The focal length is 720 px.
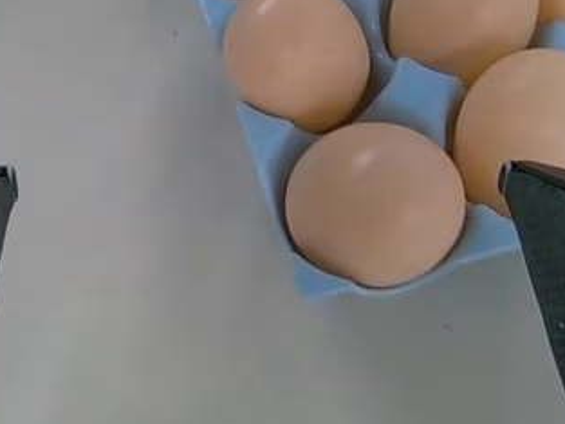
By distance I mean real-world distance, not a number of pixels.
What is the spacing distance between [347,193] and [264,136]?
30 mm

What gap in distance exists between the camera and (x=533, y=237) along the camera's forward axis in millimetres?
99

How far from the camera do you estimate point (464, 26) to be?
18.8 centimetres

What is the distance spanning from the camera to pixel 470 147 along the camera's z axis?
0.567 feet

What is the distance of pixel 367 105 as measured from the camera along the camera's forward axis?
19.3cm

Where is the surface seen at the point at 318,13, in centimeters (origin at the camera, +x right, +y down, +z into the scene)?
(0.9, -5.1, 18.0)

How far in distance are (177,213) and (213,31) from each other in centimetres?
5.3

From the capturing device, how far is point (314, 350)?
0.576 ft

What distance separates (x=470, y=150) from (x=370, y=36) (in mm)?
49

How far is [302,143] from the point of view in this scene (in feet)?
0.59

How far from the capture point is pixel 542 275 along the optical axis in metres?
0.10

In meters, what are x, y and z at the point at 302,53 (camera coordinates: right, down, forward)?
(0.005, -0.040, 0.178)

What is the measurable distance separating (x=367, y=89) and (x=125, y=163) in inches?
2.90

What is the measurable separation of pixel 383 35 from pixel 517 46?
1.46 inches

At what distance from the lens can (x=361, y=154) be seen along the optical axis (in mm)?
162

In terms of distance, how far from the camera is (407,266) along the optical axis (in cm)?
15.8

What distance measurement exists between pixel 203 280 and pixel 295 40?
0.217ft

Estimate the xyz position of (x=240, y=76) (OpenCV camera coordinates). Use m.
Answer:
(-0.011, -0.036, 0.184)
